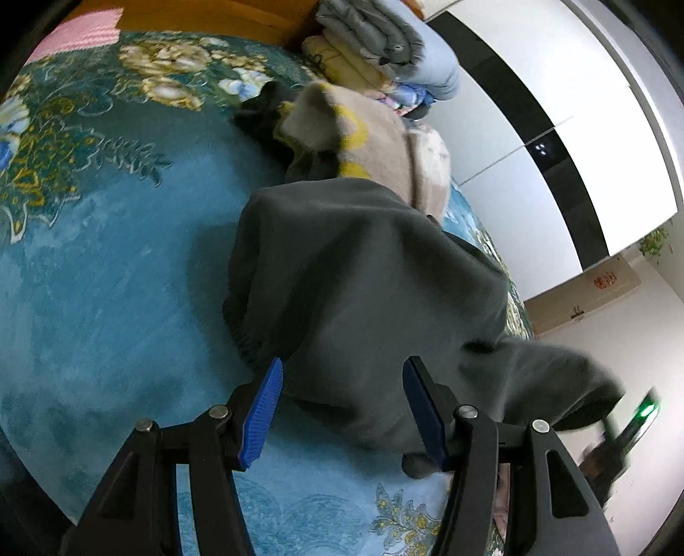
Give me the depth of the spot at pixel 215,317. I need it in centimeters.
20.1
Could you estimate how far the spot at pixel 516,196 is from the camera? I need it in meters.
1.354
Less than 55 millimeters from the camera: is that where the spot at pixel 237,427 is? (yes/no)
No
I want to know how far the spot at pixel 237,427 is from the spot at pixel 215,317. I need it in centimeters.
15.2
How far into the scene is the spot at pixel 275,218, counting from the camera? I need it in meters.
0.156
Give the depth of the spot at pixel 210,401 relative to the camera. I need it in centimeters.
17.0
